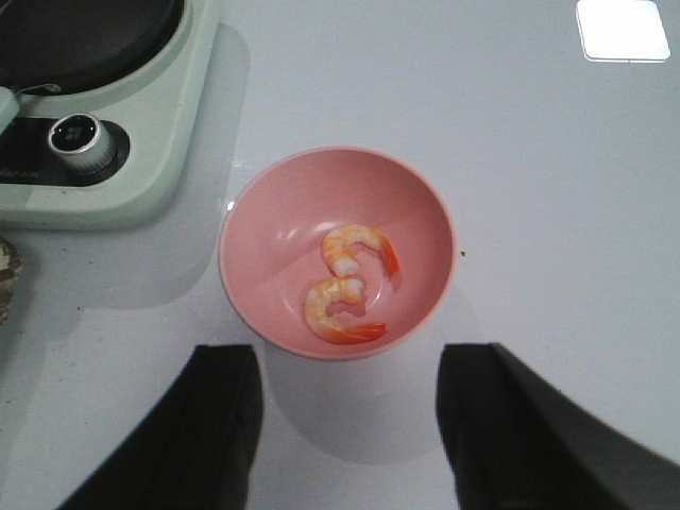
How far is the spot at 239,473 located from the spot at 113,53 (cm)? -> 34.1
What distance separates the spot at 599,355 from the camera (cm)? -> 31.9
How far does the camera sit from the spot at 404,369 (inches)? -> 12.6
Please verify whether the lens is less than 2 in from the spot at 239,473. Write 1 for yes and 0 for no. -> 0
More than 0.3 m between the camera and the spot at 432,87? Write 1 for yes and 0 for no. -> 1
